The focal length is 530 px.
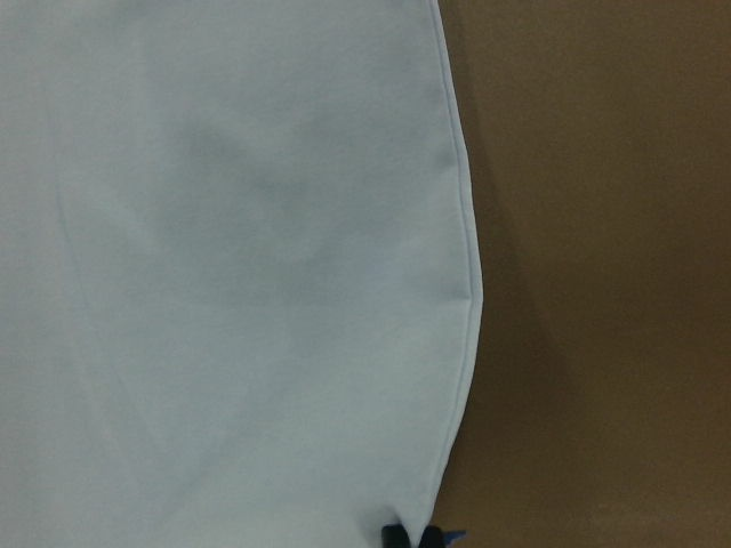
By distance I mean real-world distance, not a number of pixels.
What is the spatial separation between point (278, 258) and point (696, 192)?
17.6cm

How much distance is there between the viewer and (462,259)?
0.223 meters

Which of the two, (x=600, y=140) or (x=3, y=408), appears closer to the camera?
(x=600, y=140)

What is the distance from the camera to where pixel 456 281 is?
223mm

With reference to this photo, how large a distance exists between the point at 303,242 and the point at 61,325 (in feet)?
0.416

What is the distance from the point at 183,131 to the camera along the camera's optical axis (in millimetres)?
243

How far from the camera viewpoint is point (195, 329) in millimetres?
242

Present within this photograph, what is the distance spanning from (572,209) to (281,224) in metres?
0.126

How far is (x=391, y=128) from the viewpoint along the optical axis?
23.0 centimetres

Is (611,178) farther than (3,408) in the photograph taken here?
No

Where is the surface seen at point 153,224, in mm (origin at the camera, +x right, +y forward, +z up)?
(-98, 243, 22)

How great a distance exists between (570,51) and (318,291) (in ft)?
0.487

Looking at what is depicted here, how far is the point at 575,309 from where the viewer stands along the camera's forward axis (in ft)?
0.715

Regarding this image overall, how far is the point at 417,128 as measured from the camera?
0.746 feet

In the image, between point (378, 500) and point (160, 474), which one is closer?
point (378, 500)

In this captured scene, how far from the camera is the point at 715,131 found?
8.34 inches

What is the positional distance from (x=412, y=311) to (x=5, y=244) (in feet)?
0.672

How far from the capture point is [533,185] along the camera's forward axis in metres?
0.223

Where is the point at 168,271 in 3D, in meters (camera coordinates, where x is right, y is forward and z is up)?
(-0.091, 0.242, 0.001)

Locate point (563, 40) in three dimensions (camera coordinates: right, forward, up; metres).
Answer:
(0.083, 0.223, 0.098)

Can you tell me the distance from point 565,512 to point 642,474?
0.034 m
